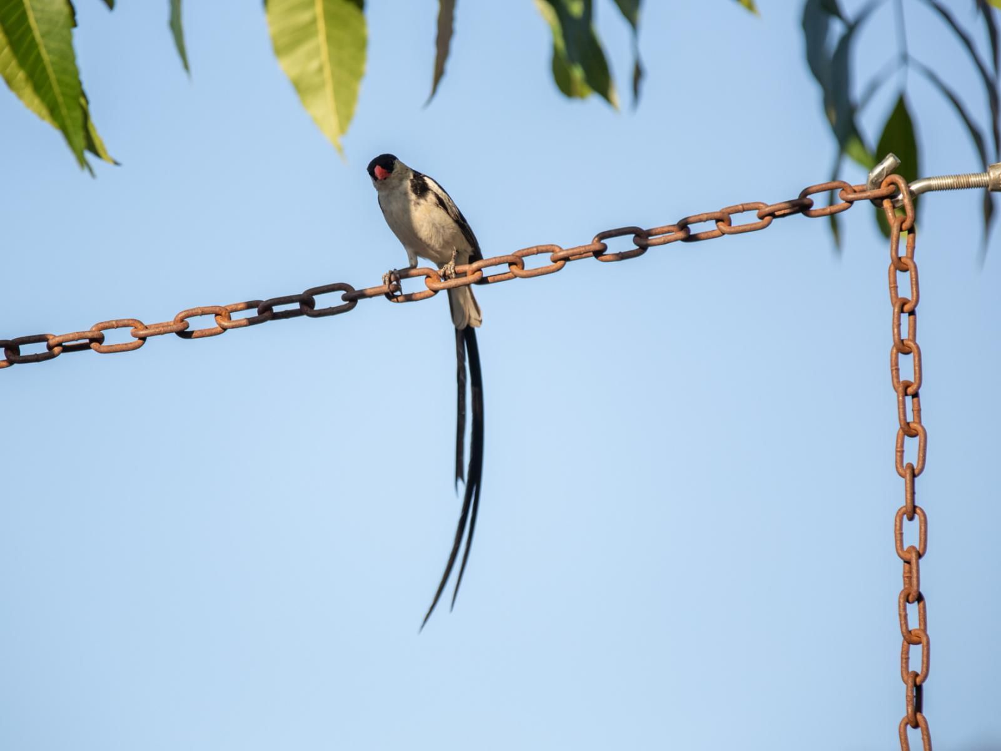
camera range gap the threaded metal rod @ (x=951, y=183) over point (x=339, y=81): 25.0 cm
nearer the camera, the drooping leaf @ (x=973, y=136) or point (x=20, y=8): point (x=20, y=8)
measured depth of point (x=335, y=101): 83.9 cm
